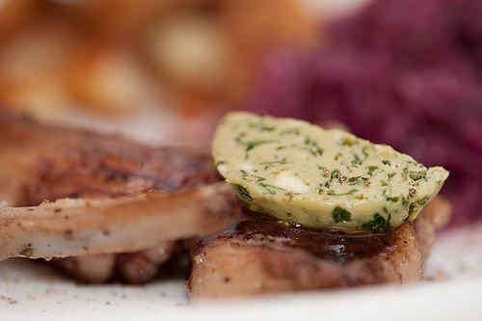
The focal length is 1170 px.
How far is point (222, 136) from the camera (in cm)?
21.0
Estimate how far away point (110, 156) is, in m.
0.220
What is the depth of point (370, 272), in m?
0.184
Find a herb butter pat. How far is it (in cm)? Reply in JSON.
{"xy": [321, 173], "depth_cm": 19.4}
